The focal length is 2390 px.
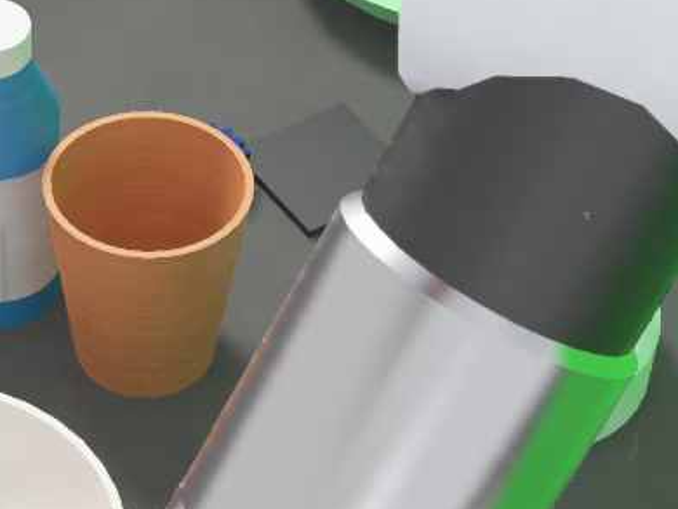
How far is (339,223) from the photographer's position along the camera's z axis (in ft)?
1.489

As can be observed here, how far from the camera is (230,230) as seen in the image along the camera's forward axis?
0.846m

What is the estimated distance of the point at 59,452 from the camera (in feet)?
2.708

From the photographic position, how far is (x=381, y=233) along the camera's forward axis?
44.5cm

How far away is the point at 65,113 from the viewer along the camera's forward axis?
1.012 m

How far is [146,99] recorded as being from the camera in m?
1.022
